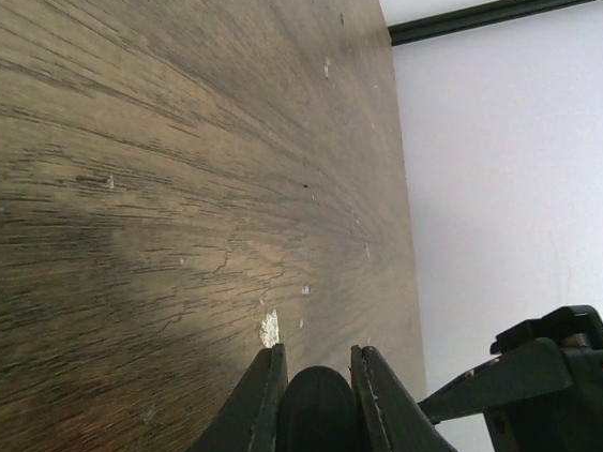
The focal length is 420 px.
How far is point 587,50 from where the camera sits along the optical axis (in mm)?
709

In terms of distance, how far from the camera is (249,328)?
140 mm

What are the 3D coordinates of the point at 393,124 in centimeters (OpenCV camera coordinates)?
(14.3, -15.7, 64.6)

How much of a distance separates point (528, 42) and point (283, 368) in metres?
0.860

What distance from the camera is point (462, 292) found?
746 mm

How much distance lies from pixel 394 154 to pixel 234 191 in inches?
20.00

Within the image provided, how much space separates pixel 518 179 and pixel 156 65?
753mm

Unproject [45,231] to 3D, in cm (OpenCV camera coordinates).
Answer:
(-4.5, 0.1, 7.4)

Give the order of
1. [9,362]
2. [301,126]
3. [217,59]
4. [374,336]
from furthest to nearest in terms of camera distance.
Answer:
[374,336] → [301,126] → [217,59] → [9,362]

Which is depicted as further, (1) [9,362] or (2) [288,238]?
(2) [288,238]

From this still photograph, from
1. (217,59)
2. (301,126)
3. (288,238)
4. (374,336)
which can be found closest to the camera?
(217,59)

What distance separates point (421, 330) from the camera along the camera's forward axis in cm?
76.1

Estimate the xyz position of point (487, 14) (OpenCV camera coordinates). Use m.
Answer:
(0.346, -0.393, 0.757)

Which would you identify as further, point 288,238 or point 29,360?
point 288,238

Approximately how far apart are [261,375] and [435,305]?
73.4 cm

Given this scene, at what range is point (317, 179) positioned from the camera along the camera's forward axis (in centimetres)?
23.5

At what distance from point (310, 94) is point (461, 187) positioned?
596mm

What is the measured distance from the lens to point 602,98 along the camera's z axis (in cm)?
69.5

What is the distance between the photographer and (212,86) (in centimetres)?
13.5

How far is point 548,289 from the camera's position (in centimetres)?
70.2

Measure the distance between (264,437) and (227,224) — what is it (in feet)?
0.264

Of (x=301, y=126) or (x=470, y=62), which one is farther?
(x=470, y=62)

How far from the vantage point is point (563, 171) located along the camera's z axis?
0.706m
